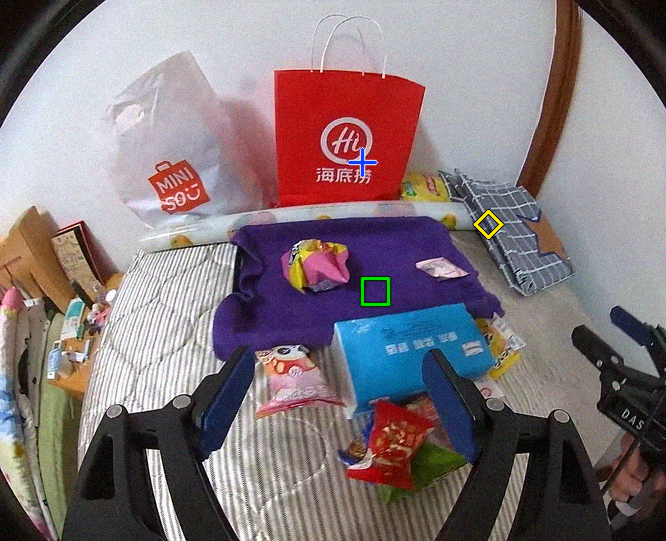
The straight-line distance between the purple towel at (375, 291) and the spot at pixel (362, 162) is 22.4 cm.
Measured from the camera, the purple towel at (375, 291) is 34.8 cm away.
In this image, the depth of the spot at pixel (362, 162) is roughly 40.1 cm.
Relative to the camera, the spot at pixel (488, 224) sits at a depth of 41.6 cm.
